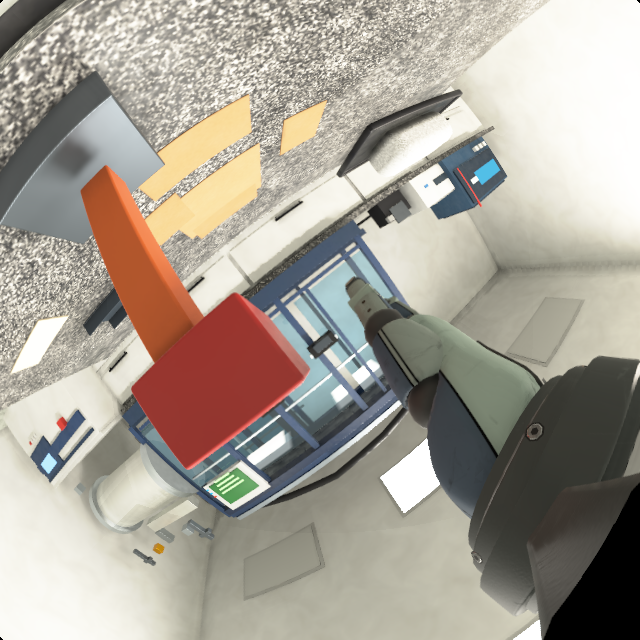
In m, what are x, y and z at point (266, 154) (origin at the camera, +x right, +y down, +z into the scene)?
(-0.110, -0.339, 0.478)

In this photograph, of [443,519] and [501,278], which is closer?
[443,519]

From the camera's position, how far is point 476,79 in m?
2.086

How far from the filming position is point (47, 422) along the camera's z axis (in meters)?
1.362

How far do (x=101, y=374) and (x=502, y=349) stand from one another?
4.423 m

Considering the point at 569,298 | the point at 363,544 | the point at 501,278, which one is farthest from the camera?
the point at 501,278

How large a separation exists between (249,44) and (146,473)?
2732 millimetres

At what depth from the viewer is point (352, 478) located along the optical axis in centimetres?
284.9

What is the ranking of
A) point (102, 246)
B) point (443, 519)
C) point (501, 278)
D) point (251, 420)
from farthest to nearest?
point (501, 278) → point (443, 519) → point (102, 246) → point (251, 420)

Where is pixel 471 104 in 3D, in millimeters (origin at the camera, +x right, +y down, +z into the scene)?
(2084, -2965, 2481)

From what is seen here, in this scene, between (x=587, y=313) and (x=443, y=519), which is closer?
(x=443, y=519)

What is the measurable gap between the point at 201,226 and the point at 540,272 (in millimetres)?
4787

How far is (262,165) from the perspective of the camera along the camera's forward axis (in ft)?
1.696

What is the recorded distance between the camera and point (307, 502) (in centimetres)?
290.4

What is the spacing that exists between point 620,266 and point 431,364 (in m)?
4.391

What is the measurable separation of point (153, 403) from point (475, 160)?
3161 mm

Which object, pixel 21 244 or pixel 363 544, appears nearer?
pixel 21 244

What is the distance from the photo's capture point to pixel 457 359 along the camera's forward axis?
72 millimetres

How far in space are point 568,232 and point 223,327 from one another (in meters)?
4.474

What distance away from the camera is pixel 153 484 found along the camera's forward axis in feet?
5.833

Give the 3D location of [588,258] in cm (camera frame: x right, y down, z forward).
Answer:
(380.8, -87.2, 242.8)

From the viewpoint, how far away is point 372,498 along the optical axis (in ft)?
7.855

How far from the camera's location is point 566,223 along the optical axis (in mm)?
2488
